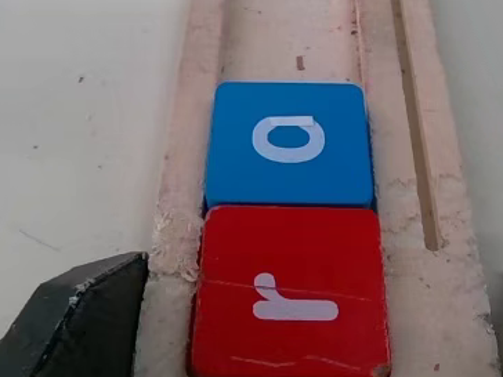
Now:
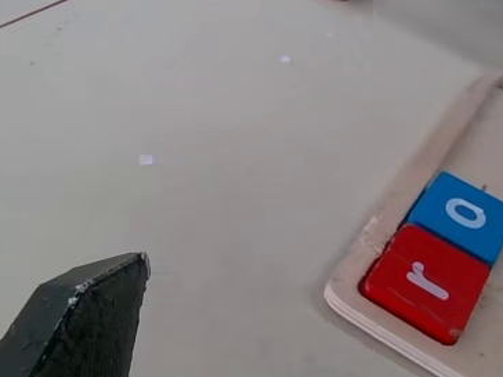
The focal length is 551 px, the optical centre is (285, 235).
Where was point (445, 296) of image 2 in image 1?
moved
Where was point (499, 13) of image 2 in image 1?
out of view
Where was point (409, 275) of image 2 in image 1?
moved
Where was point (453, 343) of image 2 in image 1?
moved
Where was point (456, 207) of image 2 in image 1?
moved
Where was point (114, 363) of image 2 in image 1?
on the gripper
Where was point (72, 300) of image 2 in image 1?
on the gripper
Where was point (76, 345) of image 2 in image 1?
on the gripper
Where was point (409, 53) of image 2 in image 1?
out of view
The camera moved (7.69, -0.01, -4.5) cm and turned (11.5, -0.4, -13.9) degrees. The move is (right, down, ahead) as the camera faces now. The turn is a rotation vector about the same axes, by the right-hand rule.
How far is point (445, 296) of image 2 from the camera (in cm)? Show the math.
Match in image 1: it moved, so can't triangulate
Depth ≈ 16.3 cm
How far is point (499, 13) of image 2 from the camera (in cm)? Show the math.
Match in image 1: out of view, so can't triangulate
Depth ≈ 31.7 cm
